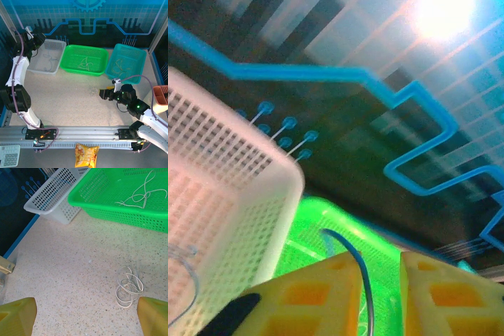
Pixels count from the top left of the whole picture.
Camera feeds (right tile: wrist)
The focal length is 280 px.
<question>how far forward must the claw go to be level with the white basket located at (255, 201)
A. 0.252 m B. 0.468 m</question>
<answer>A. 0.252 m</answer>
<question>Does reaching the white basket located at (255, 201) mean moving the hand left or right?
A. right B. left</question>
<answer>B. left</answer>
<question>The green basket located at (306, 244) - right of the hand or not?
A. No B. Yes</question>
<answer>A. No</answer>
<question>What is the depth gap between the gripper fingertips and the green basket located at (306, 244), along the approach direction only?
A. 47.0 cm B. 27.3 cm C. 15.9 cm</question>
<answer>B. 27.3 cm</answer>
